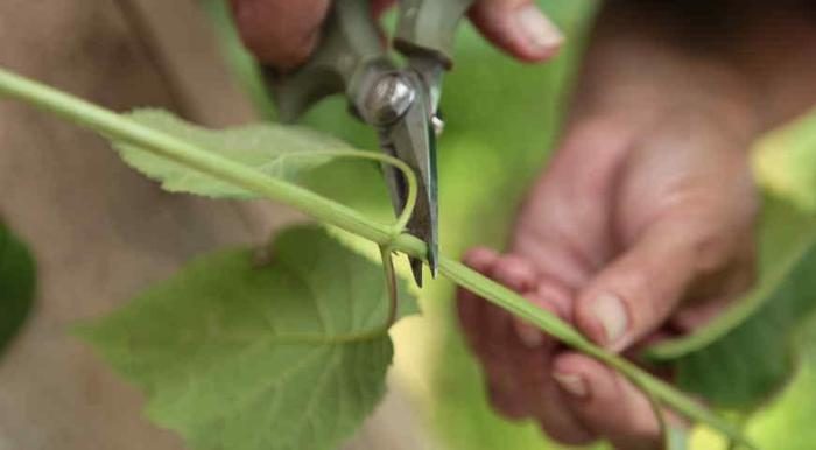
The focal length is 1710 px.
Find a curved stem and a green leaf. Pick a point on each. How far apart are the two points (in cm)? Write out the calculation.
Curved stem: pixel (387, 161), depth: about 37.6 cm
Green leaf: pixel (234, 146), depth: about 36.2 cm
Offset across the image: about 3.2 cm
Depth offset = 37.6 - 36.2 = 1.4 cm
Total distance = sqrt(offset across the image^2 + depth offset^2) = sqrt(3.2^2 + 1.4^2) = 3.5 cm
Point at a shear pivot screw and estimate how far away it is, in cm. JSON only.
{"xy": [389, 98], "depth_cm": 40.0}
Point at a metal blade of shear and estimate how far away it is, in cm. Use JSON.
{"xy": [422, 162], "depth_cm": 39.1}
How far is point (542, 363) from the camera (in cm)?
50.6
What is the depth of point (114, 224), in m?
0.47
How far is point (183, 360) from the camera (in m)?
0.40
